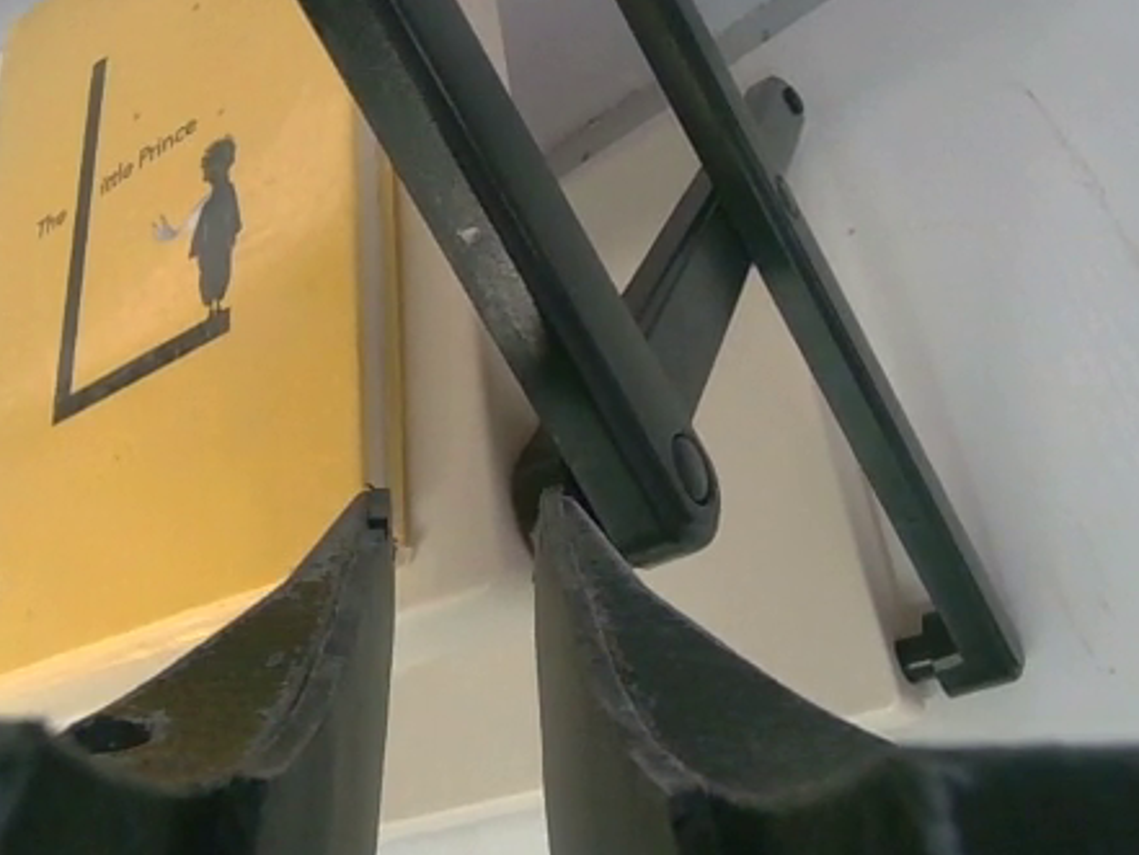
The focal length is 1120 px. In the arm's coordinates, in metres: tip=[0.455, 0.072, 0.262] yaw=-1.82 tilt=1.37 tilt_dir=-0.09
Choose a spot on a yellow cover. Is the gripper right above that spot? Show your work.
Yellow cover: at (158, 455)
Spot straight below the gripper: (991, 719)
Offset right in the picture ≈ -0.099 m
Offset up in the picture ≈ 0.038 m
Picture right, in the arm's axes = (cos(yaw), sin(yaw)) = (cos(-1.82), sin(-1.82)) = (-0.247, -0.969)
Picture up, in the arm's axes = (-sin(yaw), cos(yaw)) = (0.969, -0.247)
Move = offset right · picture right + offset up · picture up = -0.099 · (-0.247, -0.969) + 0.038 · (0.969, -0.247) = (0.061, 0.087) m
New position = tip + move = (0.455, 0.072) + (0.061, 0.087) = (0.516, 0.159) m
Length of the move = √(0.061² + 0.087²) = 0.106 m
Lined up (within 0.02 m)? 0.106 ≥ 0.02, so no
